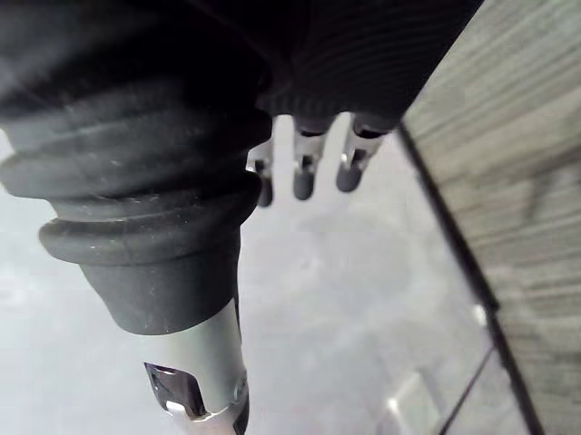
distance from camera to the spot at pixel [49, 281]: 27 cm
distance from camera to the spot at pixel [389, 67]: 8 cm
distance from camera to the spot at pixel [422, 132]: 67 cm
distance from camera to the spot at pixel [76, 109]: 4 cm
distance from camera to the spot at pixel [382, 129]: 12 cm
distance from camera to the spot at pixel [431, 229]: 67 cm
